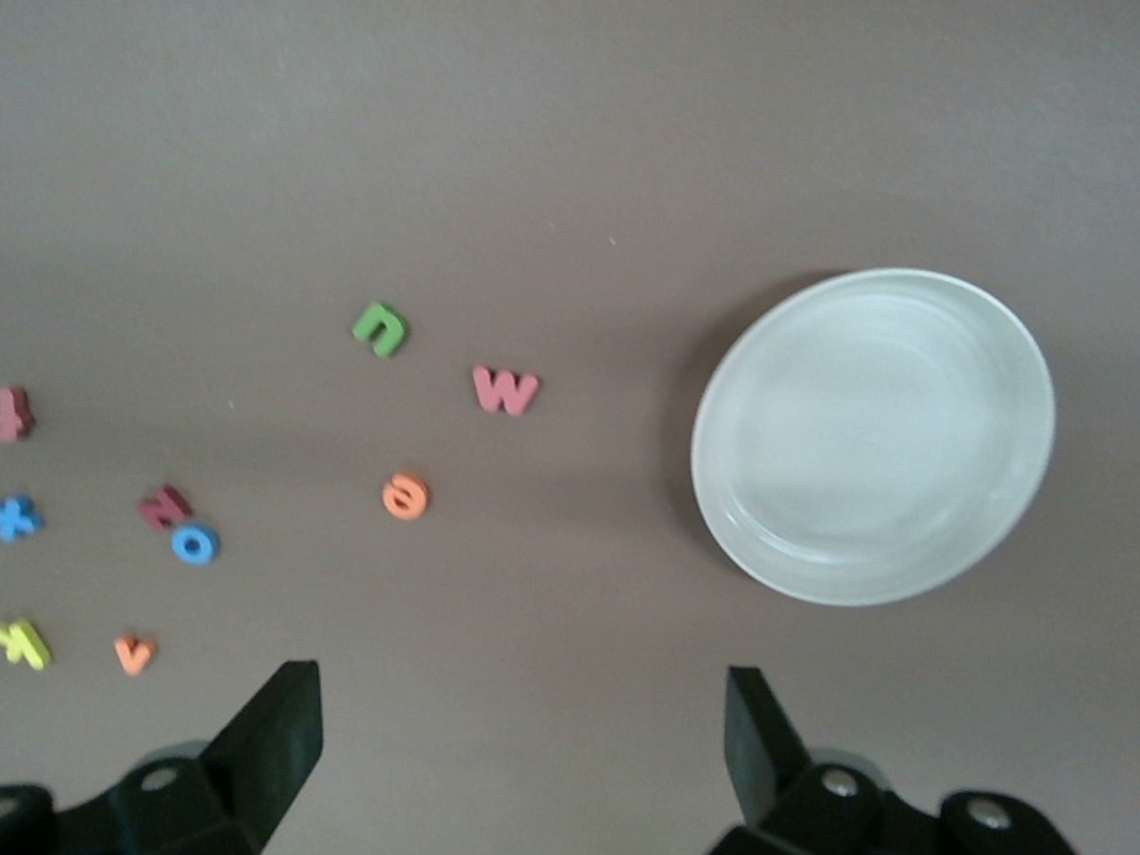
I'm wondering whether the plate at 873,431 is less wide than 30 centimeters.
yes
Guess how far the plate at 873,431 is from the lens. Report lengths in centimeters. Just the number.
39.8
